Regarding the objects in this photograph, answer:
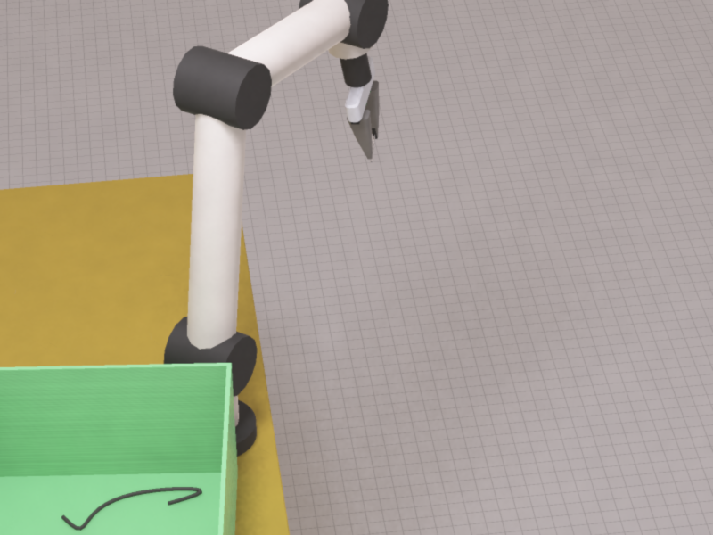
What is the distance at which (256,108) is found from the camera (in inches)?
141.11

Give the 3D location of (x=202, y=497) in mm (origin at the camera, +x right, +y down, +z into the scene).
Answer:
(-244, 364, 3778)

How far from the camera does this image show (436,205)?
5.792 m

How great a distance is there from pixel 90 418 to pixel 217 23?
2915mm

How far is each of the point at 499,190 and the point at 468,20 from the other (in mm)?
839

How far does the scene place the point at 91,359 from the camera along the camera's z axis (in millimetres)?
4076

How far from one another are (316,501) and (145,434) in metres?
1.188

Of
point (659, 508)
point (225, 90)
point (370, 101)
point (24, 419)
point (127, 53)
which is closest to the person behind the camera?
point (225, 90)

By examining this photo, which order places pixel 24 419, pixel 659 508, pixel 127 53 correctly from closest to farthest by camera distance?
pixel 24 419, pixel 659 508, pixel 127 53

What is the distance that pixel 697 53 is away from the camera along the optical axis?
635.7cm

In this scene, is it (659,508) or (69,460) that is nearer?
(69,460)

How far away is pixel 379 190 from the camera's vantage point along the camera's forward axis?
5850 mm

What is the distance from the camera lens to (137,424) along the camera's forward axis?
148.26 inches

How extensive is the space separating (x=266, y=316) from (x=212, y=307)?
5.642 feet

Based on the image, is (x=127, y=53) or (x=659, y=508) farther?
(x=127, y=53)

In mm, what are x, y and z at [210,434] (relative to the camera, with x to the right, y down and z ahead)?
(-231, 265, 3779)

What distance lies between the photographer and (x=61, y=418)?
375.6 cm

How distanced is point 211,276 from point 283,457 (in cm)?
139.3

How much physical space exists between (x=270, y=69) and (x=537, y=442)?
1657 mm

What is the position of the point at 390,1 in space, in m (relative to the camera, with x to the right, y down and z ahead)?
(0.095, -0.738, 6.614)

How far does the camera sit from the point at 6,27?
653.0 centimetres

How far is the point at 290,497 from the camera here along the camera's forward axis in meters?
4.928

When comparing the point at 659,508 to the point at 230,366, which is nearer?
the point at 230,366
